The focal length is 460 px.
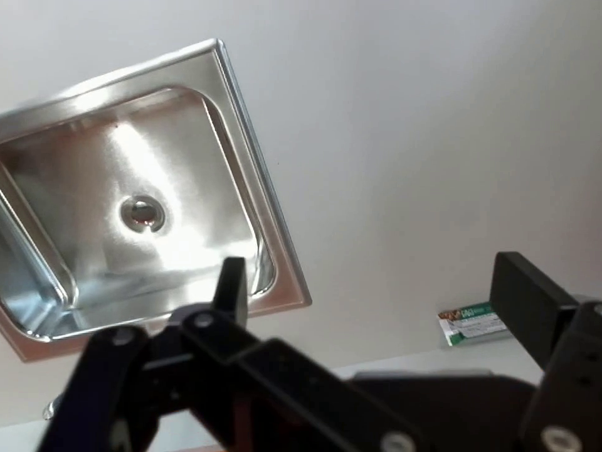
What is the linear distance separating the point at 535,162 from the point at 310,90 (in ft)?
0.91

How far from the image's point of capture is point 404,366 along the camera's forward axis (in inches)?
27.18

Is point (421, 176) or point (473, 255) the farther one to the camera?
point (473, 255)

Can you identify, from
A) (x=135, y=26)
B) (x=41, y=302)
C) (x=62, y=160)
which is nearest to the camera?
(x=135, y=26)

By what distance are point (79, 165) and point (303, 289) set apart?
1.246ft

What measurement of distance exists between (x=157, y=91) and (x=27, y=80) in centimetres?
15.3

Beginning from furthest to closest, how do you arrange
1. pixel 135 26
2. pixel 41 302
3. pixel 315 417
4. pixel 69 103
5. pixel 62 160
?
pixel 41 302
pixel 62 160
pixel 69 103
pixel 135 26
pixel 315 417

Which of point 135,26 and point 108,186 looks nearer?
point 135,26

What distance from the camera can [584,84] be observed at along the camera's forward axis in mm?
505

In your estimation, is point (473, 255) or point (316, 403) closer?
point (316, 403)

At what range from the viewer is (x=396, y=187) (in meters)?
0.57

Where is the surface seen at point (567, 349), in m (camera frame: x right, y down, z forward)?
(0.055, 0.026, 0.098)

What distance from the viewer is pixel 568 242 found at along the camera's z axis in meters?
0.60

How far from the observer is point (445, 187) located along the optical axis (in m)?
0.57

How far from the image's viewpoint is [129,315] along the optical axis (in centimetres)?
71.9

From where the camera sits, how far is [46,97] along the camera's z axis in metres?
0.53

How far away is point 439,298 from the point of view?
0.65m

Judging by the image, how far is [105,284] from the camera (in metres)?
0.77

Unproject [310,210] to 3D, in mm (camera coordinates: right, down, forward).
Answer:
(11, -20, 588)

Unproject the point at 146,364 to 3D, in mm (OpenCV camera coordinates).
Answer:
(-36, 32, 105)

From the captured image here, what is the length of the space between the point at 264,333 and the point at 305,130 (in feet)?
1.05

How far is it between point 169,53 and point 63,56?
4.78 inches

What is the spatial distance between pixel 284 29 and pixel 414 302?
0.40 m
